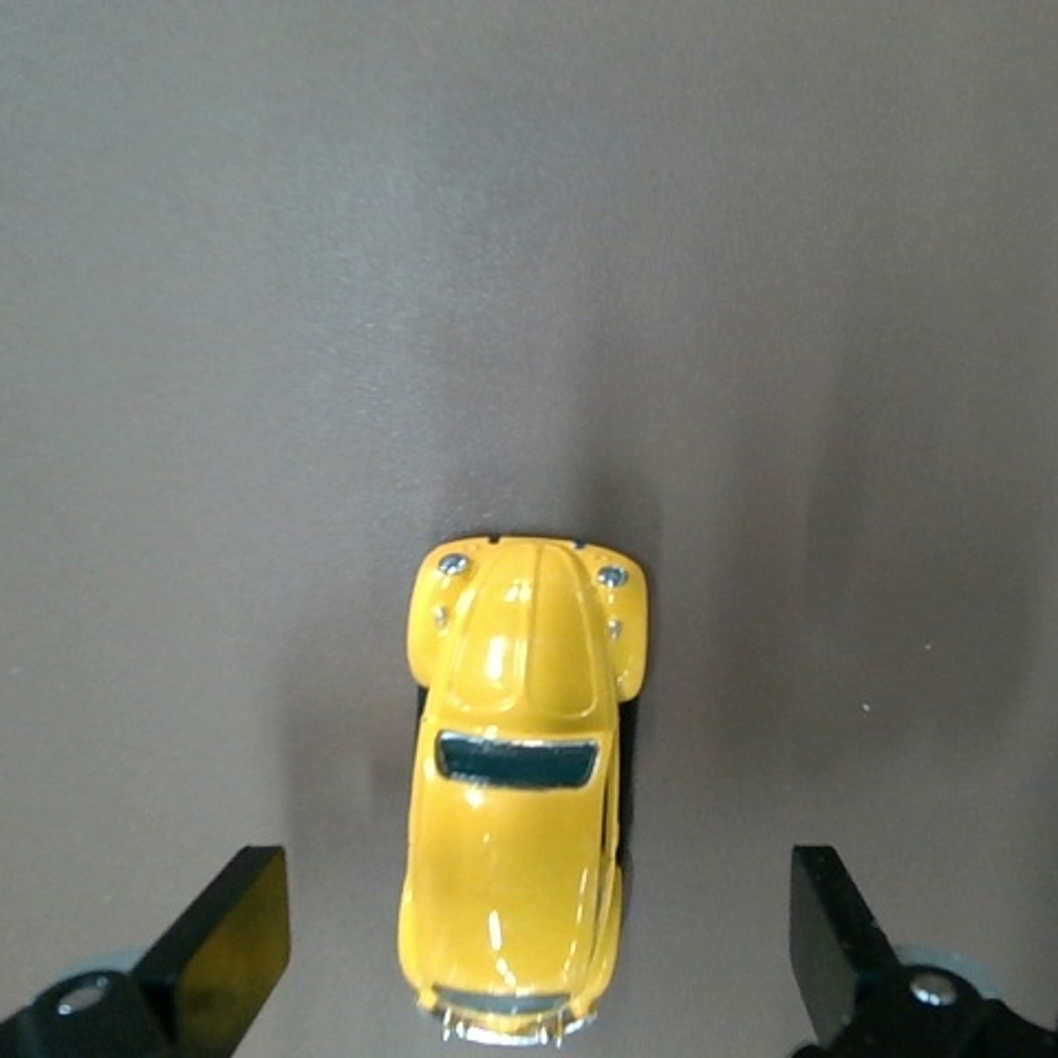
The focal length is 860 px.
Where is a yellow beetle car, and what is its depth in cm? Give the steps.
Position in the image: (527, 627)
Opposite edges: (412, 787), (617, 793)
Apparent size = √((617 - 412)² + (793 - 787)²) = 205 px
Actual size ≈ 3.7 cm
Distance from the camera = focal length × actual size / apparent size = 860 × 3.7 / 205 = 15.5 cm
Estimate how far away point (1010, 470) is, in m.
0.177
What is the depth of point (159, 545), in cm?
17.6
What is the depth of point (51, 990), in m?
0.104
